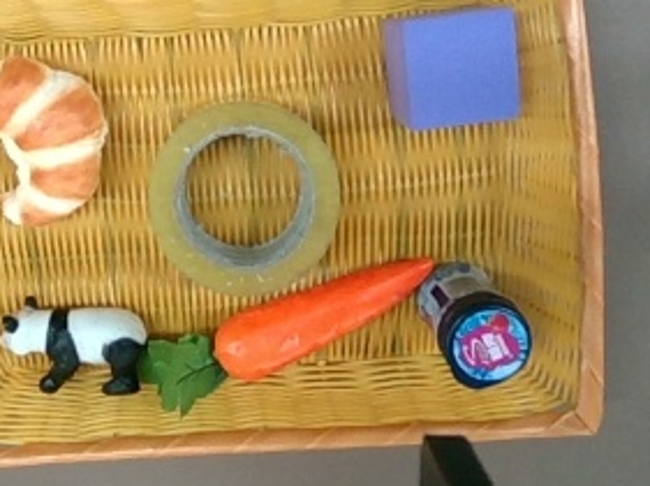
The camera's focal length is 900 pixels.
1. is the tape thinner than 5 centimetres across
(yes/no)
No
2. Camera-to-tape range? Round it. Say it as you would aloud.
Fifty-three centimetres
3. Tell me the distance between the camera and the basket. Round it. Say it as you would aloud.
Fifty-five centimetres
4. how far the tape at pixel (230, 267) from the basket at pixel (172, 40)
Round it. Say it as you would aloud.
Fourteen centimetres
